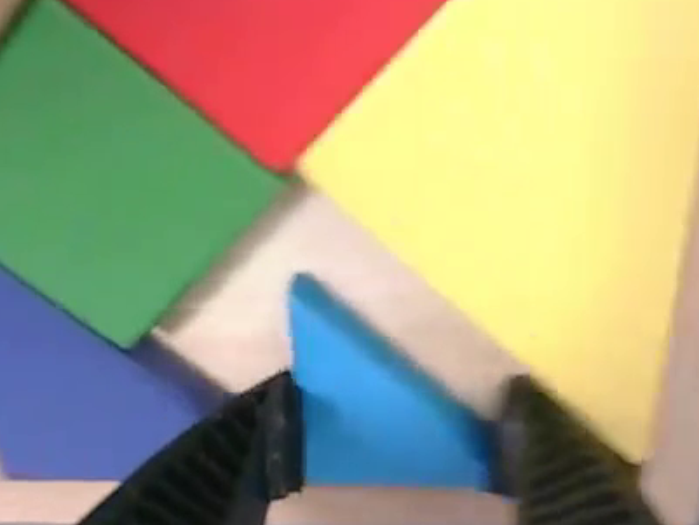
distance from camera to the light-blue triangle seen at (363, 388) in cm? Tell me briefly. The light-blue triangle seen at (363, 388) sits about 11.5 cm away.
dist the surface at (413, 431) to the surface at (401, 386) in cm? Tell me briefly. Close to 0.8 cm.
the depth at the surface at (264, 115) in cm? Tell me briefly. I'd estimate 9.6 cm.
